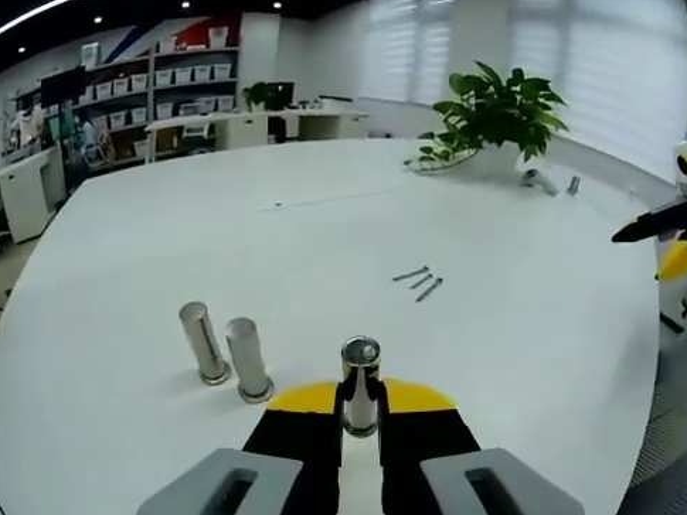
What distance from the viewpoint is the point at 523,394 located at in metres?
0.192

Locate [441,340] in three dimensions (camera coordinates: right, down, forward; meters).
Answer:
(0.086, 0.074, 0.250)

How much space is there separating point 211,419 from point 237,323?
77mm

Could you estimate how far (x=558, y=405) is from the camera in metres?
0.176

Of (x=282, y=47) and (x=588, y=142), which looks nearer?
(x=588, y=142)

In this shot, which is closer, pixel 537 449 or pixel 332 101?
pixel 537 449

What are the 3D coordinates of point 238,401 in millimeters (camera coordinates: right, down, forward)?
(-75, 102, 187)

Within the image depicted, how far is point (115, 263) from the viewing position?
1.035ft

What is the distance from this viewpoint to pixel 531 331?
255 mm

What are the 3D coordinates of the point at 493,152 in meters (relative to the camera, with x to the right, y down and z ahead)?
(0.418, -0.295, 0.728)

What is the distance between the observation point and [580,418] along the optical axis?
16.1 cm

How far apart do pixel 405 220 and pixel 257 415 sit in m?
0.379

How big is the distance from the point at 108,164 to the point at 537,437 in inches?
180.66

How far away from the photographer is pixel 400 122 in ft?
10.785

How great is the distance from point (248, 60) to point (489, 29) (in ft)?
12.496

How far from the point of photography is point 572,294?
30.9cm

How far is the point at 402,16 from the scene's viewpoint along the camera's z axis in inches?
108.58

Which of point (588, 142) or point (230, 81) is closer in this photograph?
point (588, 142)

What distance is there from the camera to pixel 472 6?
6.543ft

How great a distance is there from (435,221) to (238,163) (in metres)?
0.565

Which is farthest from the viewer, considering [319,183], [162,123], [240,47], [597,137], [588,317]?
[240,47]

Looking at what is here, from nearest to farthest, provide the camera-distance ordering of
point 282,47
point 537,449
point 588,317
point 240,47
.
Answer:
1. point 537,449
2. point 588,317
3. point 240,47
4. point 282,47

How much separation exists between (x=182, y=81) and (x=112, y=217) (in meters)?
4.602
